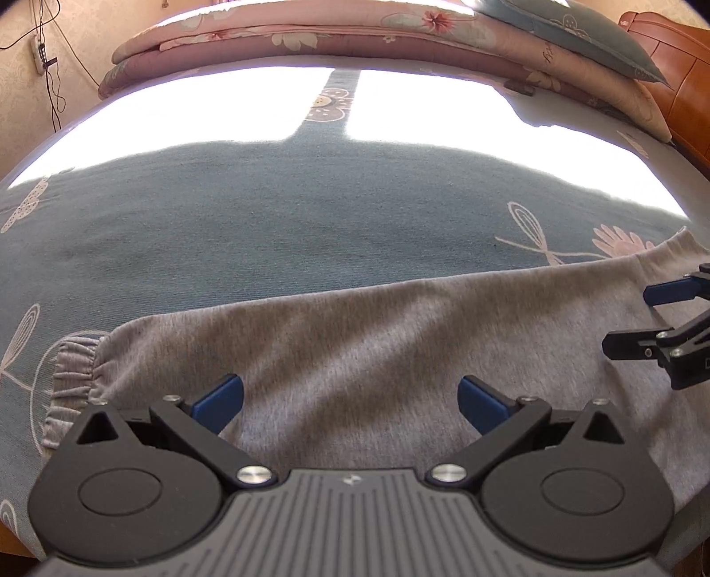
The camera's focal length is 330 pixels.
Operator: If I drew a straight line from point (261, 327) to point (403, 460), how long would it be, in meters? Just the number.
Robot: 0.096
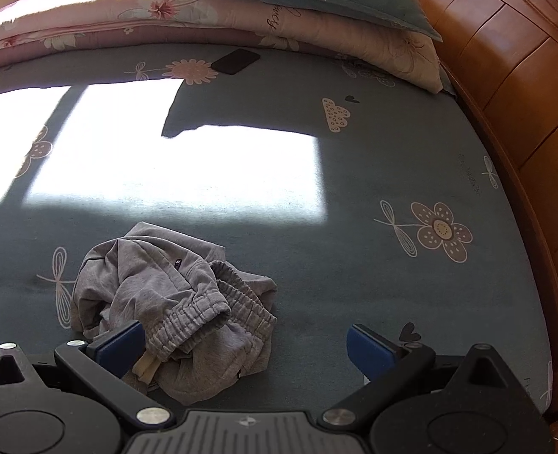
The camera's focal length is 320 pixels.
Operator: If I drew a straight line from point (410, 385) to point (223, 353), how long would it be, in meters? Just the number.
Robot: 0.297
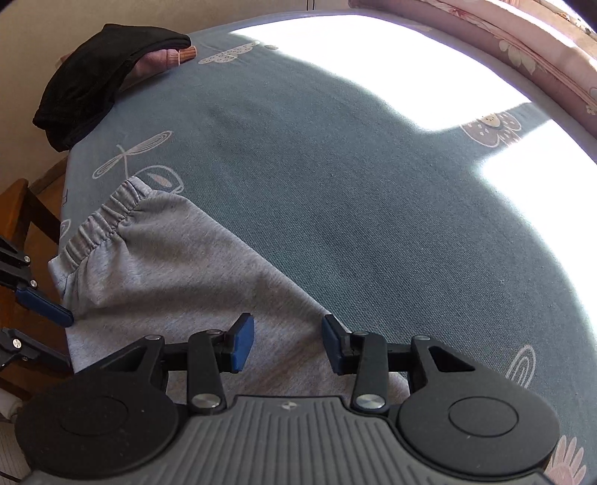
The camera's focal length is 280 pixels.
Operator: If I drew a straight line from point (497, 253) to point (93, 157), how long would it be, in meters? Just the number.
Robot: 0.491
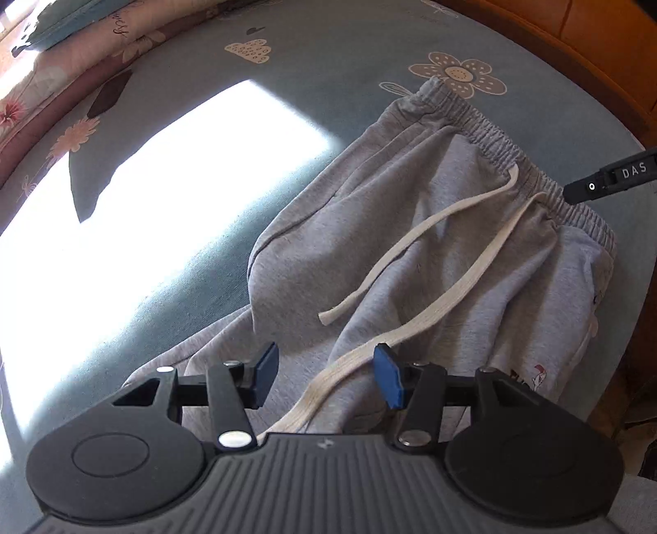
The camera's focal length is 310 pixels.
Operator: If I drew a straight line from point (66, 301) to point (312, 101), how long would it be, in meters? Just the number.
Robot: 0.411
